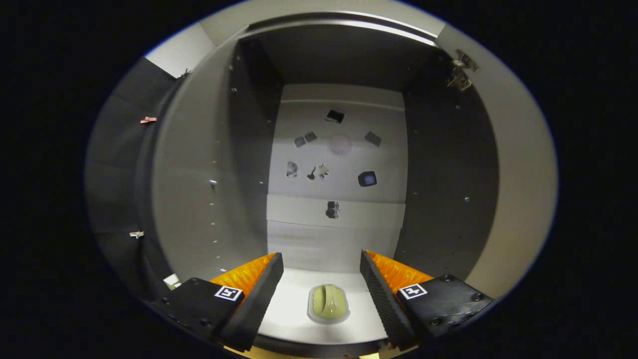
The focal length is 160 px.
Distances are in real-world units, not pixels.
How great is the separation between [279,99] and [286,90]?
0.152 ft

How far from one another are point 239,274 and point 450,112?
0.37 metres

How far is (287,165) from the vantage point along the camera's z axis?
39.1cm

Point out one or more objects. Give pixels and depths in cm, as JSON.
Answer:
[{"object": "stickers", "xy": [323, 171], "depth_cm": 38.6}, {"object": "square black-and-white marker", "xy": [229, 293], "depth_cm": 6.2}]

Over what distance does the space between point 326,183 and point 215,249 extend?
284mm

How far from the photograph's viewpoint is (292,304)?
0.800 ft

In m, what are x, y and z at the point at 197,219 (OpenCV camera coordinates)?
(-0.166, 0.050, 0.164)

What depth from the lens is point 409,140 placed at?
1.199 ft

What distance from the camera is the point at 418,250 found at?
10.83 inches

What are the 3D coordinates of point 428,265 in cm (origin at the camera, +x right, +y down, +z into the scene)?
(19.9, 17.2, 22.5)

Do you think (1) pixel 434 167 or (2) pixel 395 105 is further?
(2) pixel 395 105

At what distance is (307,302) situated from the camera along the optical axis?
257 millimetres

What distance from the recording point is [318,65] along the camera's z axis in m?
0.29

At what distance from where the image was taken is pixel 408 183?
1.209ft

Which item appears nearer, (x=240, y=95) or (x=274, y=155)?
(x=240, y=95)

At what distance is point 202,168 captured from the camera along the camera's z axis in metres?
0.17

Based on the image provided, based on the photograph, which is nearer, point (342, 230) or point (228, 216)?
point (228, 216)
